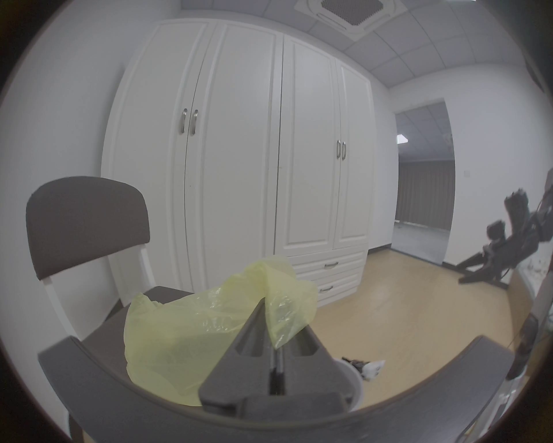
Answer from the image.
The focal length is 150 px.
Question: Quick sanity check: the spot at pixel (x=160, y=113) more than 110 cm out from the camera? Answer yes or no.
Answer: No.

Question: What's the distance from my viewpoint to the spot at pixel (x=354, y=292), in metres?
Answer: 1.112

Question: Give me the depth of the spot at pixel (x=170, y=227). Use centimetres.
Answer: 53.1

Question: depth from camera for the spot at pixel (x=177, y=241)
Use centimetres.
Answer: 55.1

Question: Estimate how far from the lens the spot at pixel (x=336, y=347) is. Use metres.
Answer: 0.616

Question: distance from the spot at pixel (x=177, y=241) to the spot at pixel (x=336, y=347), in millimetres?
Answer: 947

